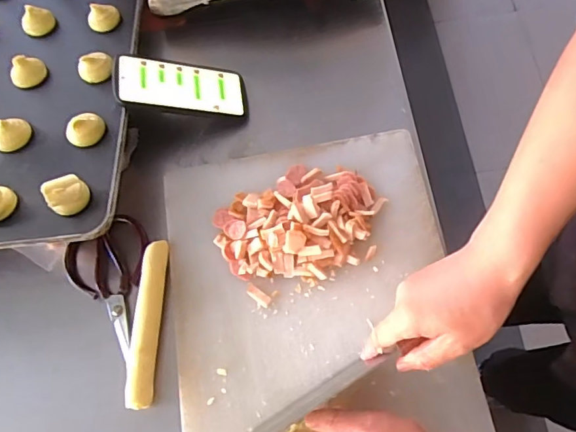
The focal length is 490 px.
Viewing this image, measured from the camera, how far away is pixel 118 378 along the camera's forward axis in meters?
0.603

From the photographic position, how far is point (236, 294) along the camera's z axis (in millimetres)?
586

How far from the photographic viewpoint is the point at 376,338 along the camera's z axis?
472 millimetres

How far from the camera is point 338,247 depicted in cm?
57.9

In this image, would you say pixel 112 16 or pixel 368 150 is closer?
pixel 368 150

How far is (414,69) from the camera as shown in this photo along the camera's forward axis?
190.2cm

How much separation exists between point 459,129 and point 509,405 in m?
1.127

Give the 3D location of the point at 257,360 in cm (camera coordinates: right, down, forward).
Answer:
(-3.4, 16.5, 56.2)

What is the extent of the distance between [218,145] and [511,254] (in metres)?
0.422

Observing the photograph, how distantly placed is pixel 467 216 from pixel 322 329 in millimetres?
1038

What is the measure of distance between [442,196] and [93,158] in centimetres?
113.6

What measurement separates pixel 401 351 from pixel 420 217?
0.669ft

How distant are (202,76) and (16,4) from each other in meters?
0.358

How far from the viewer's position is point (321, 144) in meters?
0.655

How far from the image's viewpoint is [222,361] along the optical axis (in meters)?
0.561

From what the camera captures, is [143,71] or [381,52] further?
[381,52]

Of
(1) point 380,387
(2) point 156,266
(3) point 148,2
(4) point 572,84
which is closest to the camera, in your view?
(4) point 572,84

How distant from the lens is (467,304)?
40.9 centimetres

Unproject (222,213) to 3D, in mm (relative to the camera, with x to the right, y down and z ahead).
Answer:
(-82, -4, 624)

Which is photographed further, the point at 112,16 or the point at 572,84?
the point at 112,16

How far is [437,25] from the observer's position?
192.8 cm

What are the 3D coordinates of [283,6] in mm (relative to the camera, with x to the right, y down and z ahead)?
(-7, -312, 729)

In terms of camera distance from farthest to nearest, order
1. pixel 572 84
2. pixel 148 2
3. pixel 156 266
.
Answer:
pixel 148 2, pixel 156 266, pixel 572 84
